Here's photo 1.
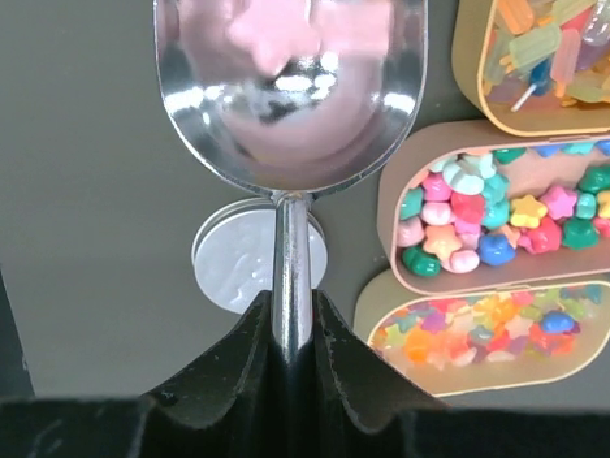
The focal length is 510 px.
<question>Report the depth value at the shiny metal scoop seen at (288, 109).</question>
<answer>~11.2cm.</answer>
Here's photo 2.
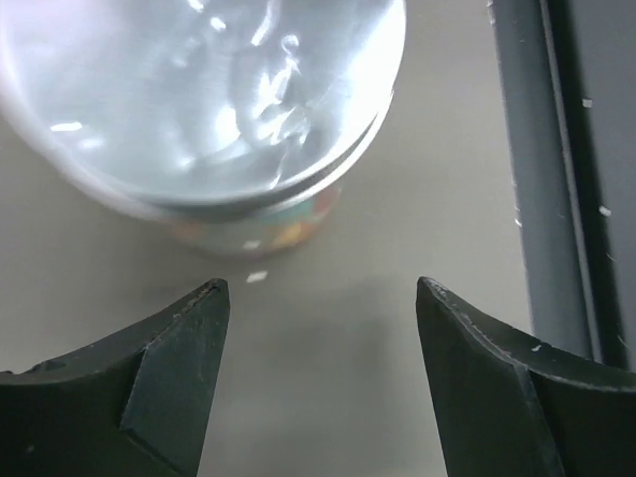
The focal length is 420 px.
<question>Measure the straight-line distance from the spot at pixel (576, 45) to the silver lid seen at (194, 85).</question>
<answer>~21.2cm.</answer>
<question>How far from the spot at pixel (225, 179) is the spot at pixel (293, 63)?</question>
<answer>~2.8cm.</answer>
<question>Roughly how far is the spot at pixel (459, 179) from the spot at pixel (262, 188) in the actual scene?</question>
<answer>~13.4cm.</answer>
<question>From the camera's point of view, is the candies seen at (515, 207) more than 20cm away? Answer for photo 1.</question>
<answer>Yes.</answer>
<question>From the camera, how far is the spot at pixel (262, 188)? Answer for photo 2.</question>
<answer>~8.2cm.</answer>
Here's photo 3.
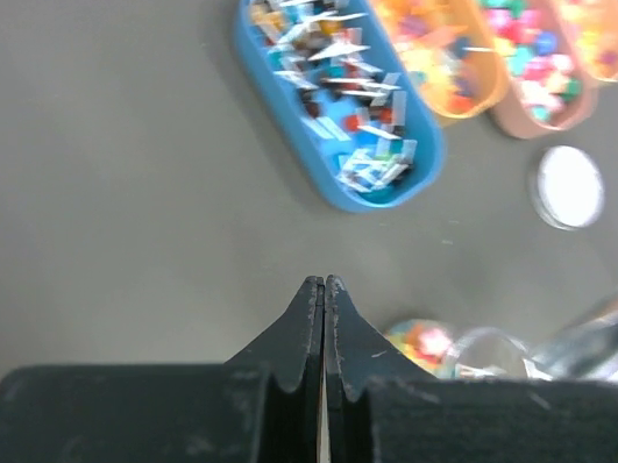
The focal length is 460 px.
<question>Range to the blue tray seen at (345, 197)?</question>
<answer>~32.8cm.</answer>
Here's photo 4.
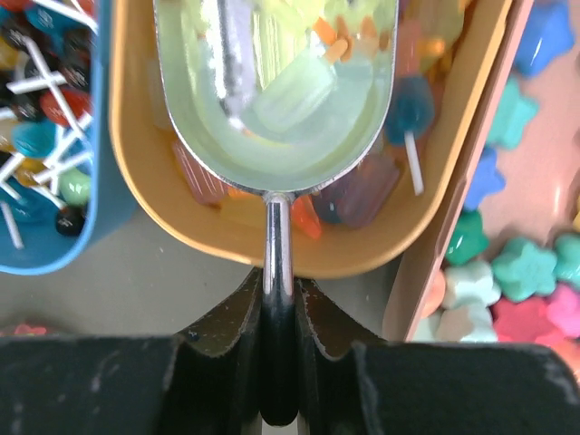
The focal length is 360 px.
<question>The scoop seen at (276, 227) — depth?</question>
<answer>~10.9cm.</answer>
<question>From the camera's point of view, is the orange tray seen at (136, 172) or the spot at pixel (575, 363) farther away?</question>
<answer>The spot at pixel (575, 363).</answer>
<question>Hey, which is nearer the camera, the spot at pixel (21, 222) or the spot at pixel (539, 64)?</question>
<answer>The spot at pixel (539, 64).</answer>
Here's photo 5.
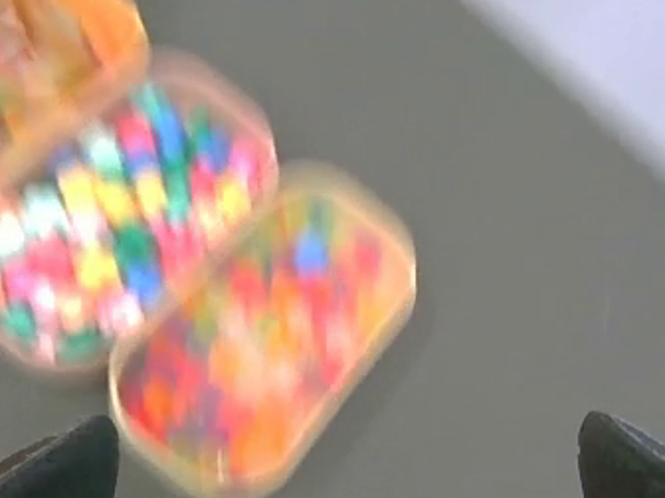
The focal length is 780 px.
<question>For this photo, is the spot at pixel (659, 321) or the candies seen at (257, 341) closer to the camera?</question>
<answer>The candies seen at (257, 341).</answer>
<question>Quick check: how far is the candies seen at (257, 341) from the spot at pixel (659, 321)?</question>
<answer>~30.5cm.</answer>
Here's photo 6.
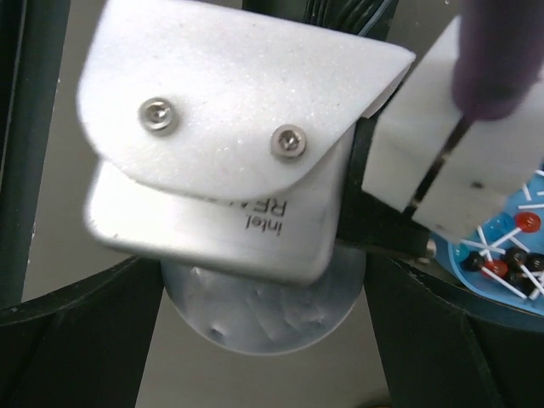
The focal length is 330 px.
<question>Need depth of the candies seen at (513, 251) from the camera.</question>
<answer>~22.0cm.</answer>
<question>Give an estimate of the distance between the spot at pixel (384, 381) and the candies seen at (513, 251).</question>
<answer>~13.3cm.</answer>
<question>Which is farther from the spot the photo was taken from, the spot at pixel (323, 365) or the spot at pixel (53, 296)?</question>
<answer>The spot at pixel (323, 365).</answer>
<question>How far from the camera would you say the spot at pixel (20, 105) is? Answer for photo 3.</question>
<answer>~28.8cm.</answer>
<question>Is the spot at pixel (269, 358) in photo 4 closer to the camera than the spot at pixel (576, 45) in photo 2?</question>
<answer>Yes.</answer>
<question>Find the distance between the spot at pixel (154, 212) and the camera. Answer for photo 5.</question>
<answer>~43.6cm.</answer>
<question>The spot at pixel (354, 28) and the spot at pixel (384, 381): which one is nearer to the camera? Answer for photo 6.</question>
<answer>The spot at pixel (354, 28).</answer>
